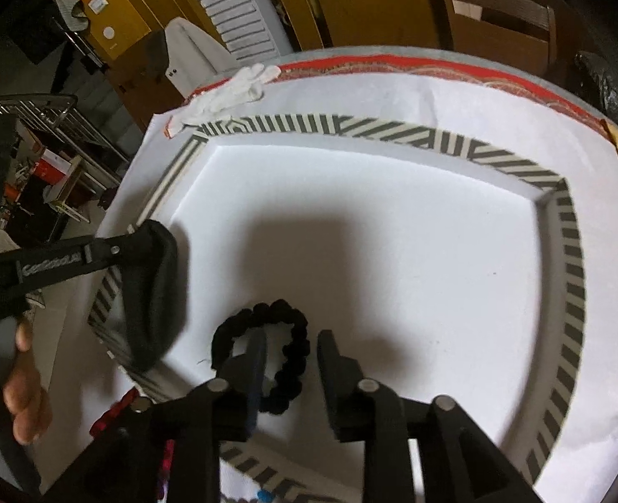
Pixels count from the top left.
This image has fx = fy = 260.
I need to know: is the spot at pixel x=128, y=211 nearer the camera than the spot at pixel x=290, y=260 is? no
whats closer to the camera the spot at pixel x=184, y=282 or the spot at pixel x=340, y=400 the spot at pixel x=340, y=400
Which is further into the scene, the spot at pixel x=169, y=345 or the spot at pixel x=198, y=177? the spot at pixel x=198, y=177
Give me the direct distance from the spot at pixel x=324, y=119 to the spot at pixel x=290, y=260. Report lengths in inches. 4.3 inches
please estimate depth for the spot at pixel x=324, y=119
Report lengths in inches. 6.9 inches
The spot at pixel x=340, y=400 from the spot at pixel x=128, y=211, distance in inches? 12.7 inches
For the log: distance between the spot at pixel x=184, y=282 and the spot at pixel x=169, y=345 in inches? 2.0 inches
